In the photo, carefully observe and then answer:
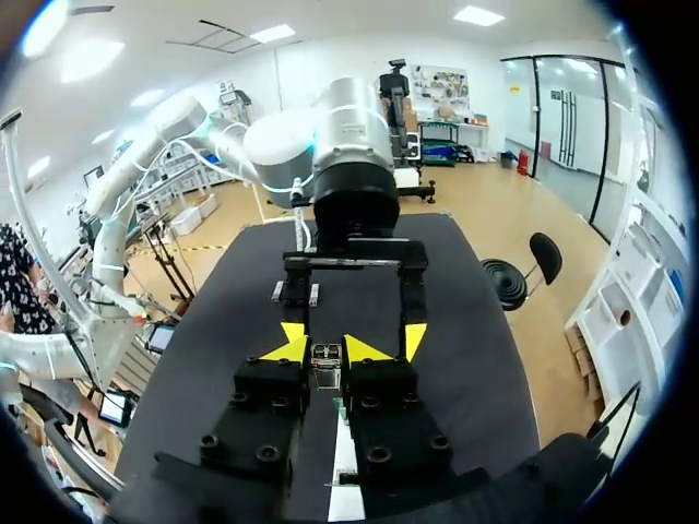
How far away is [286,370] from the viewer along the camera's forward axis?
0.253 ft

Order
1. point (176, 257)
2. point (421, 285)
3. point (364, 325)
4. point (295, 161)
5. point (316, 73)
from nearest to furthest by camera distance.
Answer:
point (421, 285)
point (295, 161)
point (364, 325)
point (176, 257)
point (316, 73)

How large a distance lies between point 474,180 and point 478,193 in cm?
46.5

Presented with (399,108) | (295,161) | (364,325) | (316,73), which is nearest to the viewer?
(295,161)

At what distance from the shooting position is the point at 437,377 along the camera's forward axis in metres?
0.282

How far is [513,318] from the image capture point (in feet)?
3.442

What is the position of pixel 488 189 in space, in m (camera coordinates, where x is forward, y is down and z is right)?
(2.415, -0.843, 1.995)

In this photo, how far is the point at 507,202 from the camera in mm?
2110

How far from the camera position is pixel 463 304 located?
0.380 metres

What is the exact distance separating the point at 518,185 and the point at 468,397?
3.551 metres

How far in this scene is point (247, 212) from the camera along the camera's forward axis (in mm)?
2795

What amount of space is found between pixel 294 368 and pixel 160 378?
0.447 meters

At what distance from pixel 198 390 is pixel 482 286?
575 mm

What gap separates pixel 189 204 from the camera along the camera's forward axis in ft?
10.314

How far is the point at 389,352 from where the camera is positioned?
1.096 ft

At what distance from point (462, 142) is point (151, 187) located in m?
5.043

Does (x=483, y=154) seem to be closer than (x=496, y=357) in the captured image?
No

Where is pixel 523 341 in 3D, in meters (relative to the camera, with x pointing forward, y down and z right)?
(0.915, 0.497, 1.081)

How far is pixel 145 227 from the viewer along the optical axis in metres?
1.048

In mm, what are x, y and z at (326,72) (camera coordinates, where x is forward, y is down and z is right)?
(2746, -2815, -131)

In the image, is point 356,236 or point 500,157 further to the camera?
point 500,157

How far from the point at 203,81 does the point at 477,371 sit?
4917 millimetres

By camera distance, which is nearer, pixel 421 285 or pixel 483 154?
pixel 421 285
